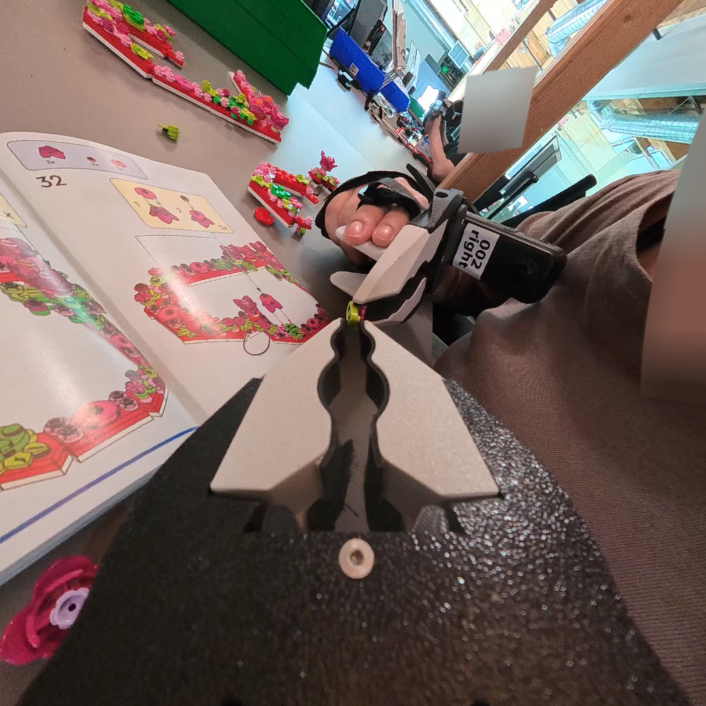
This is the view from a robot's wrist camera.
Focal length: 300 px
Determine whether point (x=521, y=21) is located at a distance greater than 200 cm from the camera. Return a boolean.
true
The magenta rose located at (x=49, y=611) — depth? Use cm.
7.5 cm
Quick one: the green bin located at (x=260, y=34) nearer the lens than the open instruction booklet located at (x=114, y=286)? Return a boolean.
false
